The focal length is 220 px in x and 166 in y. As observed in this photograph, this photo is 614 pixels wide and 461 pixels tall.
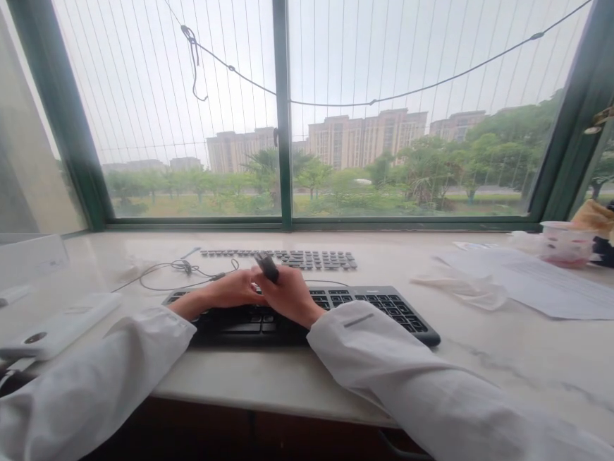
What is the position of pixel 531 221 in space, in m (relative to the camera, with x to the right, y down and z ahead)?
(0.833, -0.048, 0.946)

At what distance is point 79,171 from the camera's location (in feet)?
2.769

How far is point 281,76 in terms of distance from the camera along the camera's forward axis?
0.712 meters

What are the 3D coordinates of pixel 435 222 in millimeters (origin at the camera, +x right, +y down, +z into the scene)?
(512, -44, 969)

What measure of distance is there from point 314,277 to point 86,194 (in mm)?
1191

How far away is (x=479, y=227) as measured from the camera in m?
0.965

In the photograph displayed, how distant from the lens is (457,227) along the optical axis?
3.149 feet

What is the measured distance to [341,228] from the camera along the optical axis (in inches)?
37.53

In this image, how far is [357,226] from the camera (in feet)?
3.149

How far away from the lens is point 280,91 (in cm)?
73.5

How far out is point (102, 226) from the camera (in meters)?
0.989

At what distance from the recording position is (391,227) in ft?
3.164

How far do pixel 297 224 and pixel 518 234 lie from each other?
68.9 centimetres

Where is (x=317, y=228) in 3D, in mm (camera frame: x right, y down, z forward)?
(40, -12, 946)
